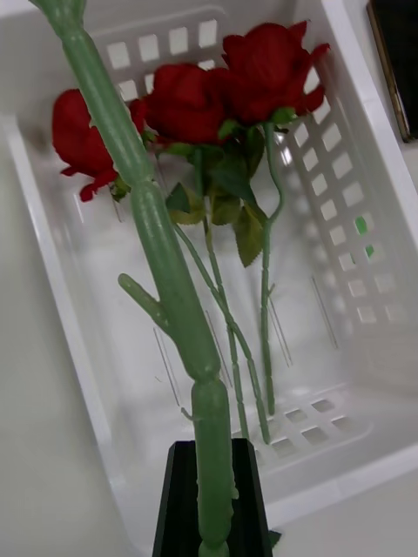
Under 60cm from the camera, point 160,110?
Yep.
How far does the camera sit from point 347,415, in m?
0.27m.
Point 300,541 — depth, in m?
0.31m.
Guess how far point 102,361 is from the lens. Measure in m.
0.30m.
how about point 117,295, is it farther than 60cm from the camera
Nope.
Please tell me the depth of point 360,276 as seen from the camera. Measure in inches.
12in.
